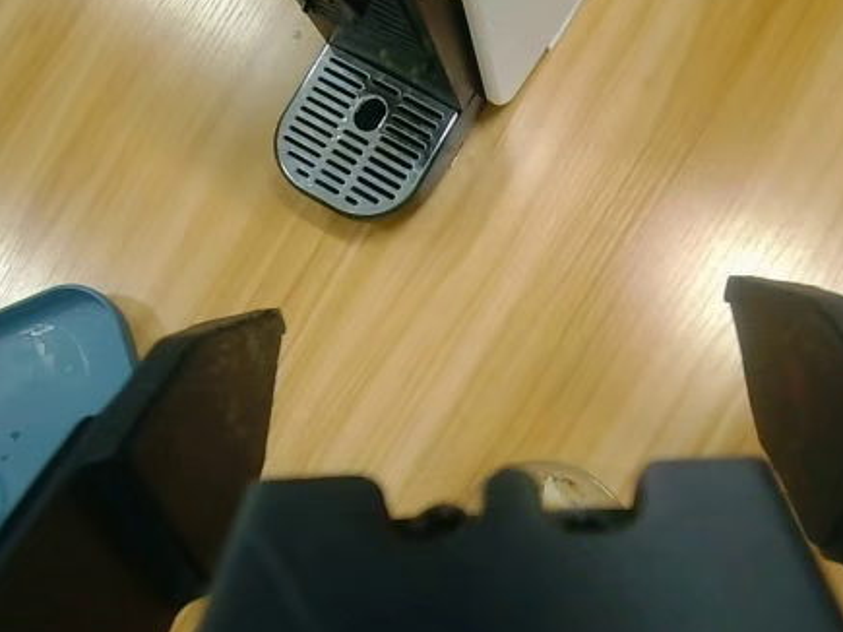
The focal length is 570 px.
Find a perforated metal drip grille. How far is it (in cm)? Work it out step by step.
Location: (359, 144)
Edge pixels: (289, 104), (425, 174)
Size in the image = sqrt((425 - 289)^2 + (174 - 104)^2) = 153 px
Real size ≈ 8.2 cm
Depth = focal length * real size / size in the image = 570 * 8.2 / 153 = 30.5 cm
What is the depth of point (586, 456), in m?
0.288
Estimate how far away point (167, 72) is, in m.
0.336
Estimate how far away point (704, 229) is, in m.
0.294
